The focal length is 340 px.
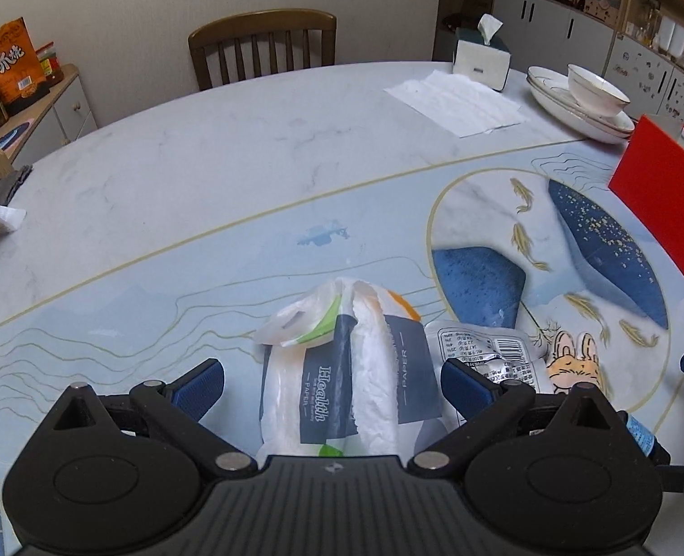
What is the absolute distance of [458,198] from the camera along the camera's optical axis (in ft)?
0.884

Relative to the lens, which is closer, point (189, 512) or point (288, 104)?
point (189, 512)

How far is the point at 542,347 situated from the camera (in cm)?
18.6

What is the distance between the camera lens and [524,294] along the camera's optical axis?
0.693ft

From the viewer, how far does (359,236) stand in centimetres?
23.9

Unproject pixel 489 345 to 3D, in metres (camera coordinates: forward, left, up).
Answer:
(0.178, -0.085, -0.038)

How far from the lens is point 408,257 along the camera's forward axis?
228 mm

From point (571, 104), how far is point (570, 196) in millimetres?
180

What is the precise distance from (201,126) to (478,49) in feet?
1.368

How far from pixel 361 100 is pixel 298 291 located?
0.953 feet

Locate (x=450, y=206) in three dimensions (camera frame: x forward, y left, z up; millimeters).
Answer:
(262, -88, 58)

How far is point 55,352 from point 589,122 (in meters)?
0.635

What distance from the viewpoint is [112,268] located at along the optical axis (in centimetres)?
21.8

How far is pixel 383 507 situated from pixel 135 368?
0.182m

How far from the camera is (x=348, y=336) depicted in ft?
0.390

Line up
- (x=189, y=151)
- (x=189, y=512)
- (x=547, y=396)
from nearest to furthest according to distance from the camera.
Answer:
(x=189, y=512)
(x=547, y=396)
(x=189, y=151)

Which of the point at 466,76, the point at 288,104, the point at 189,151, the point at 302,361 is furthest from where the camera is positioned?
the point at 466,76

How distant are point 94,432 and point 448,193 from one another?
283 mm

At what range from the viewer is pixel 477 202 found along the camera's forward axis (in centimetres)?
26.8

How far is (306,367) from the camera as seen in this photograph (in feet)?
0.384

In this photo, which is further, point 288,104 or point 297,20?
point 297,20

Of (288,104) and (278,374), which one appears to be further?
(288,104)

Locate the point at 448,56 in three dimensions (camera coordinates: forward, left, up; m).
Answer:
(2.446, -0.965, 1.977)
